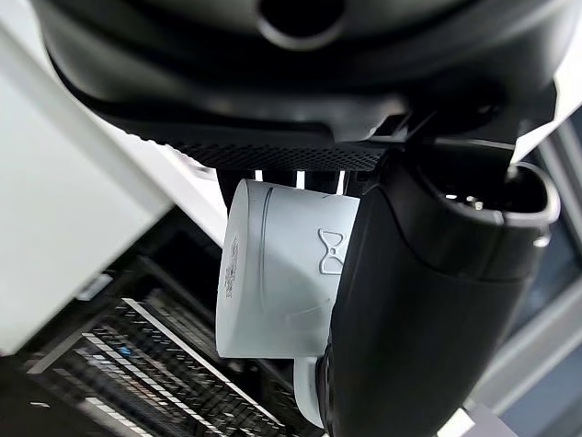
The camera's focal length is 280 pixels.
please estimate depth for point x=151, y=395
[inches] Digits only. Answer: 20.8
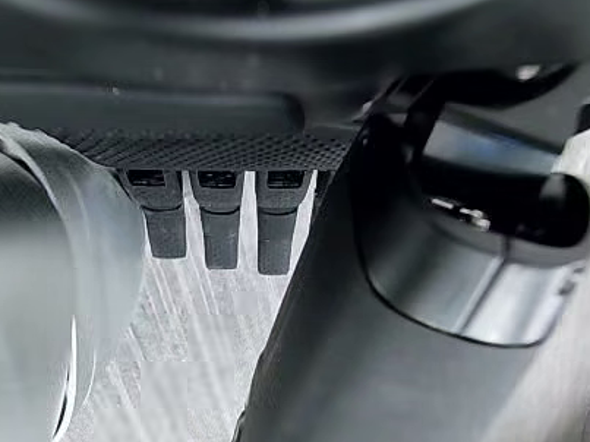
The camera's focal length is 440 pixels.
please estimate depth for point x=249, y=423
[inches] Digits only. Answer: 3.0
